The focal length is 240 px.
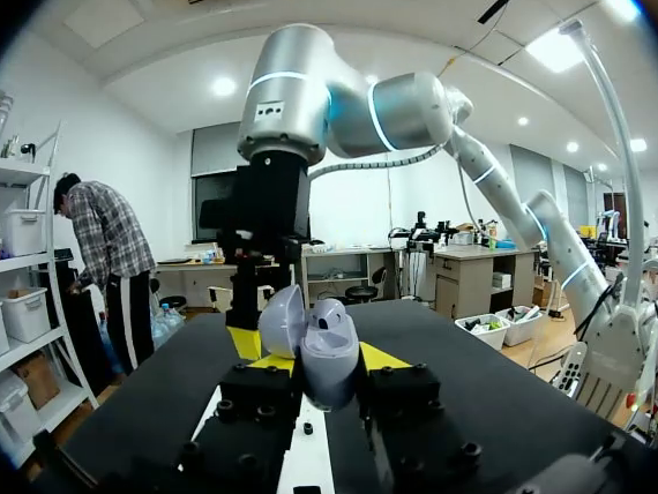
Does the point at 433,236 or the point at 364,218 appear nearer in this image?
the point at 433,236

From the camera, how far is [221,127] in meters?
2.825

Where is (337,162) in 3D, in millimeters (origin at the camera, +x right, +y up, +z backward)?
(109, 1069, -2934)

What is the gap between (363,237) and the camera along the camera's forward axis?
9.754ft

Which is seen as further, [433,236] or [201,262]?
[201,262]

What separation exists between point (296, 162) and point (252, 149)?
0.047 m

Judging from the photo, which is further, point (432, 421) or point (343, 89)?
point (343, 89)

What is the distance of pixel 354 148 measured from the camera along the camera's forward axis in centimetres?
30.0

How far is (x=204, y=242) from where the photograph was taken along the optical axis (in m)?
2.896

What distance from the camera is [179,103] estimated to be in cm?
195.1

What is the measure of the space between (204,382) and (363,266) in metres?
2.532

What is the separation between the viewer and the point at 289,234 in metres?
0.215

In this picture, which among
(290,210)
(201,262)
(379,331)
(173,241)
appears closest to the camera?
(290,210)

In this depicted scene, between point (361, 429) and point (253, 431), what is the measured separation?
0.770 ft

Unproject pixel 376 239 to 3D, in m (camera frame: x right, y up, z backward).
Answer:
(0.594, 0.094, -2.980)

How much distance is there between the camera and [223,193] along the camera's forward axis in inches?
116.22

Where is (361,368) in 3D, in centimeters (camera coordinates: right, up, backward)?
(1.5, -5.4, -9.8)

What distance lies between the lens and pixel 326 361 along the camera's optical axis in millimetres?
93

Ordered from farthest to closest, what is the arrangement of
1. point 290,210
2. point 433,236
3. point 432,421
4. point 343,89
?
point 433,236, point 343,89, point 290,210, point 432,421

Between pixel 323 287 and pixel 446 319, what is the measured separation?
7.361 ft

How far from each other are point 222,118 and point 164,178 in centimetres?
108.6

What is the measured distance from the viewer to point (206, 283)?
281.7 centimetres

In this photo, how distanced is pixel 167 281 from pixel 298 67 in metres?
3.257
